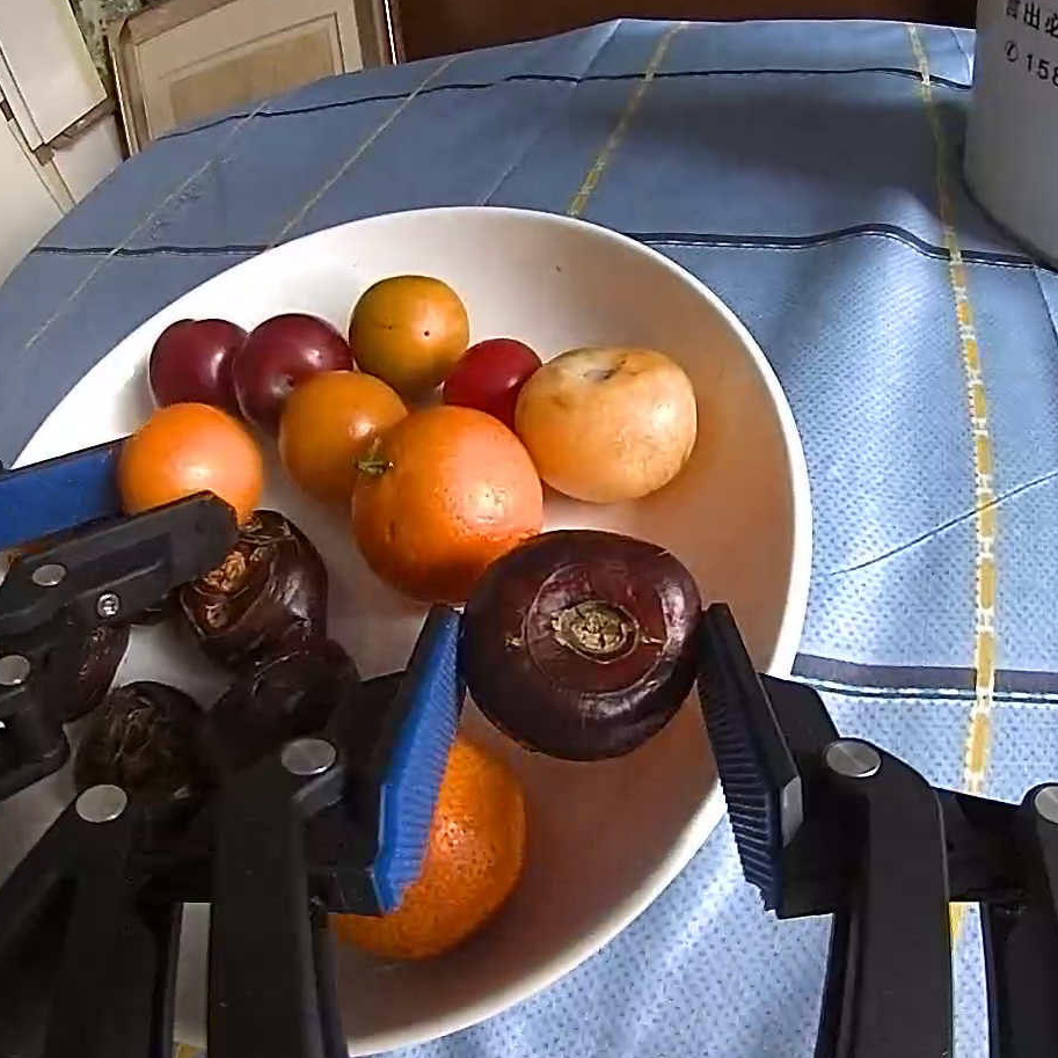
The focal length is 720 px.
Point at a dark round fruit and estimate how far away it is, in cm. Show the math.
Position in the image: (581, 624)
Opposite edges: (461, 637), (693, 651)
Span in the image = √((693 - 461)² + (651 - 637)²) = 232 px
Real span ≈ 3.8 cm
Distance from the camera = focal length × real span / span in the image = 720 × 3.8 / 232 = 11.8 cm
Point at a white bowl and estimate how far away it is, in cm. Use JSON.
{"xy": [613, 827], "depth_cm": 11.4}
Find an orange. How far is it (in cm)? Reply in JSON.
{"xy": [478, 827], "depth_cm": 10.1}
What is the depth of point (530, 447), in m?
0.163
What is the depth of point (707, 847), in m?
0.129
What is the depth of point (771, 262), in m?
0.245
